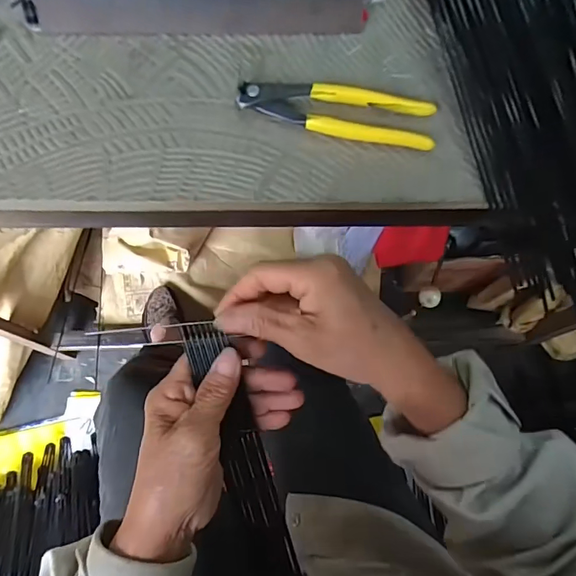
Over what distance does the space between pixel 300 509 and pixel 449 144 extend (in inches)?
14.98

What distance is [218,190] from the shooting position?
13.09 inches

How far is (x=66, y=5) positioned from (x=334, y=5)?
241 mm

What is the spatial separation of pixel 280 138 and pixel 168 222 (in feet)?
0.389

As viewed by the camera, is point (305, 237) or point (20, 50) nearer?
point (20, 50)

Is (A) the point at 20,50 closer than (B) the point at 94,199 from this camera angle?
No

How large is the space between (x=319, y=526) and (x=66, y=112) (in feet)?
1.457

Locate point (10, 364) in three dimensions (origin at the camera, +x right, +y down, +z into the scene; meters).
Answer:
(-0.589, 0.161, 0.909)

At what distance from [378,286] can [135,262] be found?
2.095 feet

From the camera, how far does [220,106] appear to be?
14.29 inches

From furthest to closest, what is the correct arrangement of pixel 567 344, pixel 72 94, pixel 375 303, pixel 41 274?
pixel 567 344 > pixel 41 274 > pixel 72 94 > pixel 375 303

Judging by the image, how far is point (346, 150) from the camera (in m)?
0.356

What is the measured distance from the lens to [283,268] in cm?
24.4

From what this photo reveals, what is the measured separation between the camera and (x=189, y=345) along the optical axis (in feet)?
0.891

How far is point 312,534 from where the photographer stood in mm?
425

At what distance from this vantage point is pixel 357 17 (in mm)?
400

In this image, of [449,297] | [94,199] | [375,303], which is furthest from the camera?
[449,297]

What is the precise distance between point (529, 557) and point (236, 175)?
0.321 m

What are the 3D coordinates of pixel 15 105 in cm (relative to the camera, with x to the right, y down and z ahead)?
(-22.3, -14.9, 35.0)

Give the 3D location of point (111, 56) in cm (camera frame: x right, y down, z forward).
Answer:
(-15.4, -20.3, 37.4)

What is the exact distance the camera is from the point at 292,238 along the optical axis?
1.108 meters

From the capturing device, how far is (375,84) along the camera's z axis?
0.391 meters

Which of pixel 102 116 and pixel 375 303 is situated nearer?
pixel 375 303
